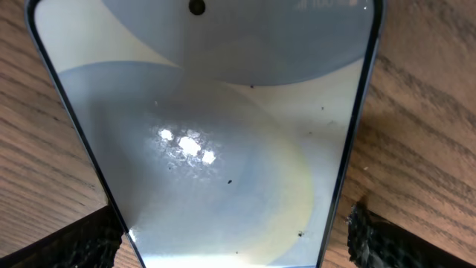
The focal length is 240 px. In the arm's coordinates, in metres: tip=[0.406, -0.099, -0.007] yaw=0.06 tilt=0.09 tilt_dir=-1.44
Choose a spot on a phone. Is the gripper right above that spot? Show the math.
Phone: at (212, 86)
Going straight down, the gripper lands at: (236, 220)
Gap right in the image ≈ -0.007 m
Gap up in the image ≈ 0.055 m
Image right, in the arm's axes = (cos(yaw), sin(yaw)) = (cos(0.06), sin(0.06)) = (0.998, 0.060)
Image up, in the arm's axes = (-sin(yaw), cos(yaw)) = (-0.060, 0.998)
Move = gap right × image right + gap up × image up = -0.007 × (0.998, 0.060) + 0.055 × (-0.060, 0.998) = (-0.010, 0.054) m
New position = tip + move = (0.406, -0.099) + (-0.010, 0.054) = (0.396, -0.045) m
Length of the move = √((-0.010)² + 0.054²) = 0.055 m
Lined up (within 0.02 m)? 0.055 ≥ 0.02, so no
